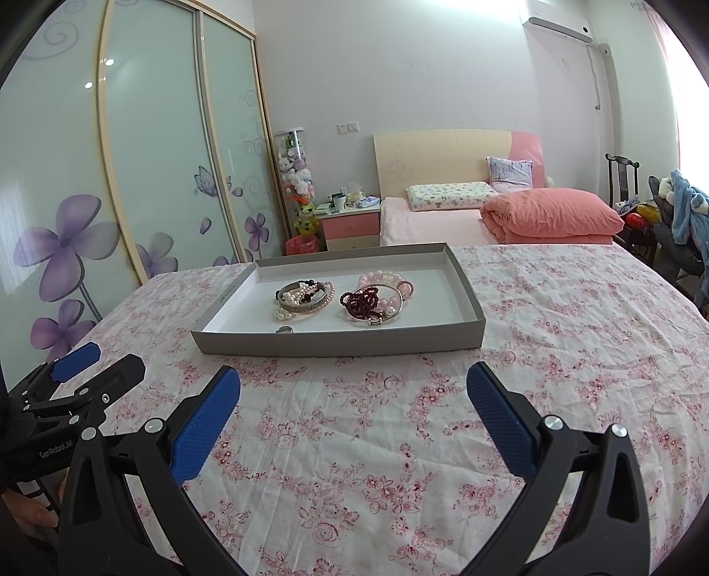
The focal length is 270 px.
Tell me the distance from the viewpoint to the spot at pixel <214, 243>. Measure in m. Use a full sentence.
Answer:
The depth of the spot at pixel <214, 243> is 1.40 m.
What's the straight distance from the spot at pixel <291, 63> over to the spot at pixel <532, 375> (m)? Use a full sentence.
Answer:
Measured point to point, the spot at pixel <291, 63> and the spot at pixel <532, 375> are 2.56 m apart.
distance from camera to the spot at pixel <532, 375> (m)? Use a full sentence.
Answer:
The spot at pixel <532, 375> sits 0.20 m from the camera.
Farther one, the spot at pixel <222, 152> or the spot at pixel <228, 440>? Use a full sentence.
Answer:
When the spot at pixel <222, 152> and the spot at pixel <228, 440> are compared by camera distance, the farther is the spot at pixel <222, 152>.
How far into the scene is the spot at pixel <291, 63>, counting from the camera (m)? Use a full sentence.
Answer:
The range from the camera to the spot at pixel <291, 63> is 1.68 m.
